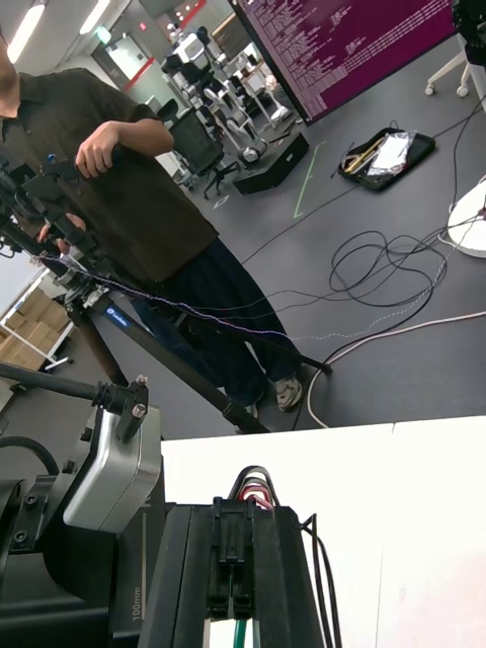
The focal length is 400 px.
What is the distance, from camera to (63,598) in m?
0.160

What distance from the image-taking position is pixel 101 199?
117.3 centimetres

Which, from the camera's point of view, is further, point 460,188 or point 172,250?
point 460,188

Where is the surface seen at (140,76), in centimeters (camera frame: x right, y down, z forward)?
(-126.0, -322.9, 511.3)

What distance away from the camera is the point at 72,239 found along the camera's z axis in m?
0.832

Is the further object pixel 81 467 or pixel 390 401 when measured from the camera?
pixel 390 401

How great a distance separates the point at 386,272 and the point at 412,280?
0.172 meters

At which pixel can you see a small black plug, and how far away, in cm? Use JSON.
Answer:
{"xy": [231, 557], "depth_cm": 9.0}

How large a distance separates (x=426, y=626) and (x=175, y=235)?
45.50 inches

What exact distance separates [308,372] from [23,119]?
54.72 inches

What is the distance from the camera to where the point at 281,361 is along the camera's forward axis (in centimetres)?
174.1

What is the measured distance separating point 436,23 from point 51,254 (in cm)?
143.1

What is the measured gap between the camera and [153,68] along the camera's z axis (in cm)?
505.8

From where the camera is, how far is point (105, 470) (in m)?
0.141

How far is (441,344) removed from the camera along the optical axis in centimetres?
142.0

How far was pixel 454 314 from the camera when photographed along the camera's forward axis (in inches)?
57.95

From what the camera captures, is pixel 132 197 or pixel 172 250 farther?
pixel 172 250

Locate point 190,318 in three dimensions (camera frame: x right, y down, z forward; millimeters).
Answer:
(-116, -17, 998)
